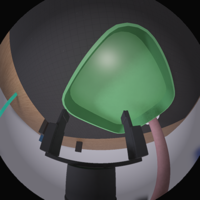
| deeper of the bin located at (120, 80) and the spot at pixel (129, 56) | The bin located at (120, 80) |
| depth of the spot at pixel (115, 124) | 12.3 in |
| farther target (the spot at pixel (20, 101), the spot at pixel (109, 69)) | The spot at pixel (20, 101) |
